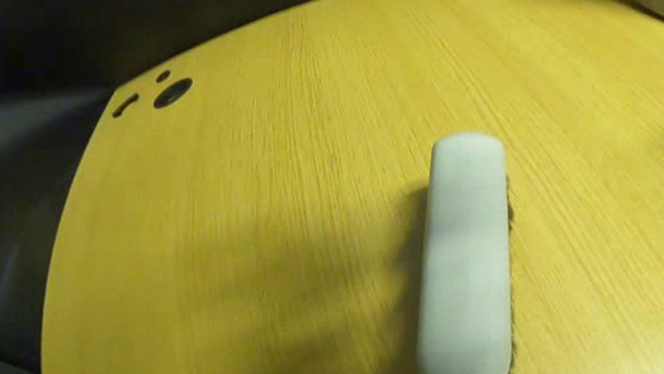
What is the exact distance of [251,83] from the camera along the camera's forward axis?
0.36 m

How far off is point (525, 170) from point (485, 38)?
16.5 cm

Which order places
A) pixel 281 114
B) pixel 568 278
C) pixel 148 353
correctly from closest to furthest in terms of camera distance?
pixel 568 278 → pixel 148 353 → pixel 281 114

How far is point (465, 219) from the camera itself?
0.12 meters

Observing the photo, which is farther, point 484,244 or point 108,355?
point 108,355

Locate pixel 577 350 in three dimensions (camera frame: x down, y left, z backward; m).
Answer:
(0.079, -0.103, -0.136)

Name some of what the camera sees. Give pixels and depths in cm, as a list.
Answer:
- yellow round table (247, 266): 22.9 cm
- small white broom (465, 266): 11.4 cm

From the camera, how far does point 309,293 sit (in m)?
0.20

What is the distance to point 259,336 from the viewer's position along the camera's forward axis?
7.78 inches

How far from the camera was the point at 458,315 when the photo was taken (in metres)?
0.10

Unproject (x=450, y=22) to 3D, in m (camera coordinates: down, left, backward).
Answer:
(-0.176, -0.096, -0.336)

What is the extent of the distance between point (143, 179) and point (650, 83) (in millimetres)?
411

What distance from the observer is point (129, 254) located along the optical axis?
10.93 inches

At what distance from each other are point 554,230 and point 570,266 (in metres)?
0.02

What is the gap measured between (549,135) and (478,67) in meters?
0.09

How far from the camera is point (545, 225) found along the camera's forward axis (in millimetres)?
181

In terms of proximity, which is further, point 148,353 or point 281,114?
point 281,114

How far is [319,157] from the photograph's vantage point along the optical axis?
26.5 centimetres
